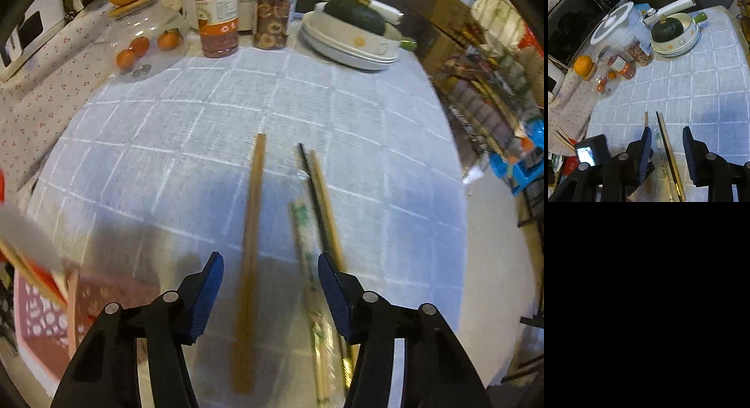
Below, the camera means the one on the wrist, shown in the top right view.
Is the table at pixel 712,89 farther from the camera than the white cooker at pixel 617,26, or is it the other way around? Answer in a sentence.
Between the table at pixel 712,89 and the white cooker at pixel 617,26, the one lying at greater depth is the white cooker.

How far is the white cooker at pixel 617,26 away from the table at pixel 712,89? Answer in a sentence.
The actual distance between the white cooker at pixel 617,26 and the table at pixel 712,89 is close to 35.8 cm.

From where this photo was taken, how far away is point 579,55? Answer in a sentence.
Relative to the camera, point 579,55 sits at a depth of 62.3 cm.

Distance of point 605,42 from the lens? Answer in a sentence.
The depth at point 605,42 is 42.9 cm.

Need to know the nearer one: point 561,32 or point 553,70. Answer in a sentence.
For point 561,32 versus point 553,70, closer to the camera is point 561,32.

